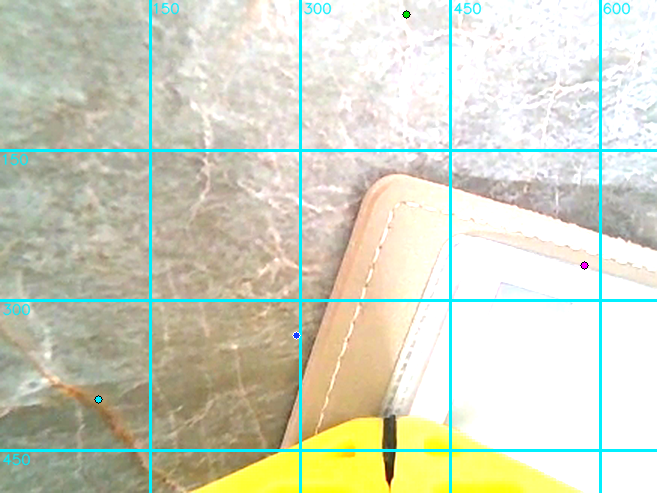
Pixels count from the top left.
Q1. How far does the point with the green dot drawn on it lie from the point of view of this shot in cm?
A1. 7.4

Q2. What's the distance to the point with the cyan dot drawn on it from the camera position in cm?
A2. 7.8

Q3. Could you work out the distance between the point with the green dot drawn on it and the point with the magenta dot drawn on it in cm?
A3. 5.0

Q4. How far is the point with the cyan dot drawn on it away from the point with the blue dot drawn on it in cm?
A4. 2.7

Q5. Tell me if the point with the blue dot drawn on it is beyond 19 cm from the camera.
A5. Nope.

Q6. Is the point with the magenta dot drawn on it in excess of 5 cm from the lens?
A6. Yep.

